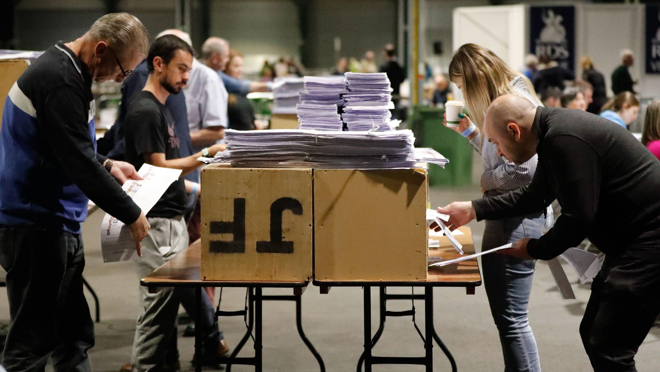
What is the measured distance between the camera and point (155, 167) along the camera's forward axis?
2.90 m

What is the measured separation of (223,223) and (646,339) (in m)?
2.92

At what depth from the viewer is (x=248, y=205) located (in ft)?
8.24

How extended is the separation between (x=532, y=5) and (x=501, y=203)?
14764mm

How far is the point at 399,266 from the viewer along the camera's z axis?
252 cm

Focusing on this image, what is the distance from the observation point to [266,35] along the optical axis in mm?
23753

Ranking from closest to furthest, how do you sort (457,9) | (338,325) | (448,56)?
(338,325) → (457,9) → (448,56)

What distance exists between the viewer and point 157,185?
2.78 meters

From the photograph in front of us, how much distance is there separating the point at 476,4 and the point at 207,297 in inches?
807

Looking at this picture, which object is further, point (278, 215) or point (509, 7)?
point (509, 7)

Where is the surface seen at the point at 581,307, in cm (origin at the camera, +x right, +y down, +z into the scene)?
(163, 78, 513)

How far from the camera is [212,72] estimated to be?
4.71 metres

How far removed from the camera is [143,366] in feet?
10.8

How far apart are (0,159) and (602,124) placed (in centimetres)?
187

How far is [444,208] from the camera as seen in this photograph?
277 cm

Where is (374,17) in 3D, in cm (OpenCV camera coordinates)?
(131, -500, 2344)

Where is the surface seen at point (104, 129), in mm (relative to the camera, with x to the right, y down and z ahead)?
(-2013, -501, 7045)

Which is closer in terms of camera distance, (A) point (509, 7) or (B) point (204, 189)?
(B) point (204, 189)

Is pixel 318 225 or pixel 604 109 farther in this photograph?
pixel 604 109

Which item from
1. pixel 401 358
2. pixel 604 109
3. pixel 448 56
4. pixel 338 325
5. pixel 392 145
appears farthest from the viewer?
pixel 448 56

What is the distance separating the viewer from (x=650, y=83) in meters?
16.3

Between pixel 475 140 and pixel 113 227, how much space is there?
146 cm

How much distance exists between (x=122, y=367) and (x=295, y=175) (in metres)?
1.94
